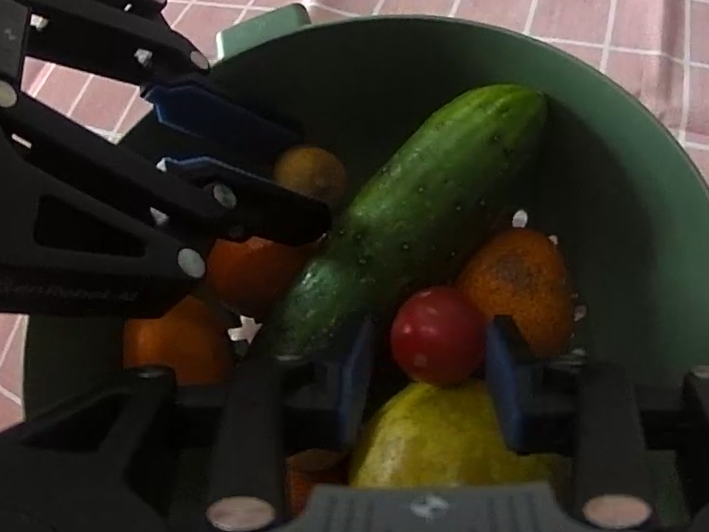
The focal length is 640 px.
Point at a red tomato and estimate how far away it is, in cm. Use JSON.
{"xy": [438, 332], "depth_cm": 15.2}
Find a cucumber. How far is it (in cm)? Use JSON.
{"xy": [423, 213], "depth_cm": 16.7}
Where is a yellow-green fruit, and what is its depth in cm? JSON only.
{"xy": [432, 436], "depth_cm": 14.2}
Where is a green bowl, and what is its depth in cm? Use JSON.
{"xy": [646, 243], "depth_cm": 17.1}
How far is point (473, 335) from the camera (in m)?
0.15
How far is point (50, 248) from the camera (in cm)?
9.9
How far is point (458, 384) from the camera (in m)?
0.15
